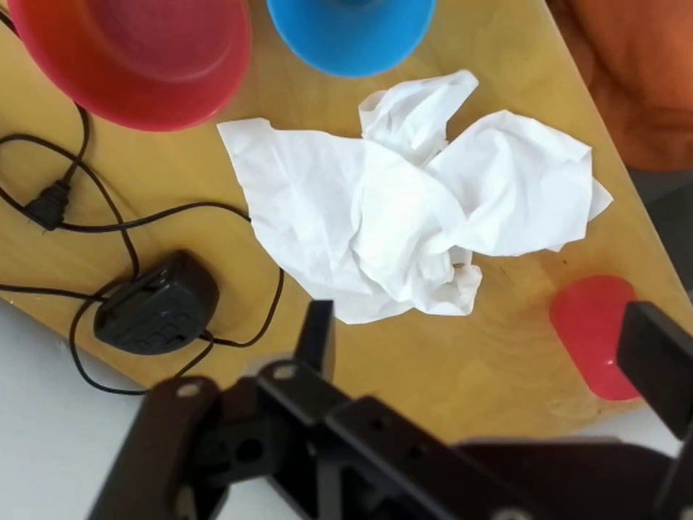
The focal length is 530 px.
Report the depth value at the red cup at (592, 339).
416mm
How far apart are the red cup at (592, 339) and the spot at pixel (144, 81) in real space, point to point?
376mm
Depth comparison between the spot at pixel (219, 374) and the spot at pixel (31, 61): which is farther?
the spot at pixel (219, 374)
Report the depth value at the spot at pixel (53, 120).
370mm
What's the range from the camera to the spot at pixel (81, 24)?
315mm
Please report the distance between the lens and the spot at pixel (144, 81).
334mm
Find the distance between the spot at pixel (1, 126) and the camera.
374mm
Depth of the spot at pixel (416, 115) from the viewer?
341mm
